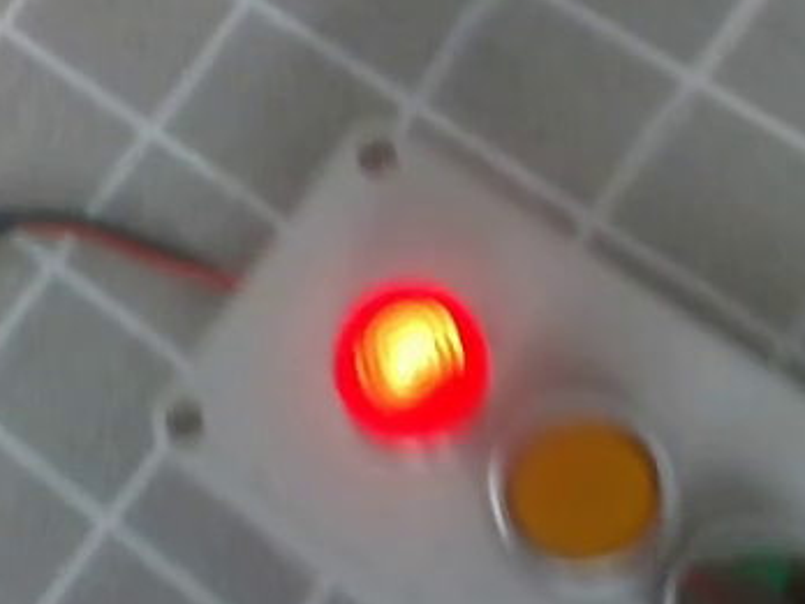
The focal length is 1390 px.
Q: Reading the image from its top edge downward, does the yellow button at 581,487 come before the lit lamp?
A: no
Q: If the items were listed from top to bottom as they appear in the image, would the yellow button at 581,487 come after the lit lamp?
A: yes
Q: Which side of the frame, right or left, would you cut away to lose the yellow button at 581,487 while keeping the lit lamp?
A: right
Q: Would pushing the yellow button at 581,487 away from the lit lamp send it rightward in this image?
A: yes
